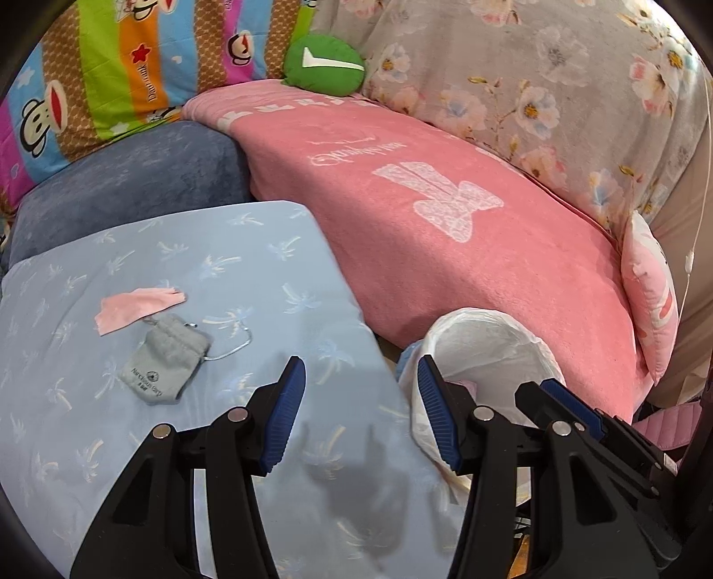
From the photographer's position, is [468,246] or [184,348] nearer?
[184,348]

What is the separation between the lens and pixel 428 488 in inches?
7.87

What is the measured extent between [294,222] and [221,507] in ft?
1.30

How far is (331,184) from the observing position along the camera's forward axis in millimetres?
438

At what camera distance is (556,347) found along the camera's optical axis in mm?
314

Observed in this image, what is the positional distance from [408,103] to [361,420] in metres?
1.10

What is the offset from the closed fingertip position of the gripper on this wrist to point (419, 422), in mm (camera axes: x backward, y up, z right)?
(-96, -85, 52)

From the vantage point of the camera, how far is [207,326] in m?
0.26

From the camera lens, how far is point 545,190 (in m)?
0.74

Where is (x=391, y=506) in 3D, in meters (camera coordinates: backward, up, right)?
(-0.184, -0.188, 0.025)

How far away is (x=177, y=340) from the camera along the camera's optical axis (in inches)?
8.86

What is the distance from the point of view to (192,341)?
0.23 metres

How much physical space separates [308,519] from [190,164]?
2.331 feet

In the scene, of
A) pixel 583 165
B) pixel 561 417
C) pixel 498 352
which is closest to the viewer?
pixel 561 417

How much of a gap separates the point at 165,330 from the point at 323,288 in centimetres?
19.0

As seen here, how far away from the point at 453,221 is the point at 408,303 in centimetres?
15.5

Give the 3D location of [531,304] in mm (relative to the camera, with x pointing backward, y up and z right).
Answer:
(-343, -19, 245)

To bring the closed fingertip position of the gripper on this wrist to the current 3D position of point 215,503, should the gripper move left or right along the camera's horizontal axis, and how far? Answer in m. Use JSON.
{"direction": "left", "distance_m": 0.034}

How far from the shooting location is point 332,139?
53.8 cm

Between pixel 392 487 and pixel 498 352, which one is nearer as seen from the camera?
pixel 392 487

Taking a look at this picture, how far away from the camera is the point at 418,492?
197 mm

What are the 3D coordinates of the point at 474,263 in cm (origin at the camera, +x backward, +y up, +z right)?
(-36.7, 4.0, 16.0)

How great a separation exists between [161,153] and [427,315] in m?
0.74

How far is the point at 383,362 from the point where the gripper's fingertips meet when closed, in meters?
0.16

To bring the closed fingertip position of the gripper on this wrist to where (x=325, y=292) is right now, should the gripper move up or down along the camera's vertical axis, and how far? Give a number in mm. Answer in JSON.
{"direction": "up", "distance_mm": 34}

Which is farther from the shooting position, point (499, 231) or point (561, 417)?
point (499, 231)

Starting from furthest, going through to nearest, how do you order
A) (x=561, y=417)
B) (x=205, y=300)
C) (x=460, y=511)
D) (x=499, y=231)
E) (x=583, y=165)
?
1. (x=583, y=165)
2. (x=499, y=231)
3. (x=205, y=300)
4. (x=460, y=511)
5. (x=561, y=417)
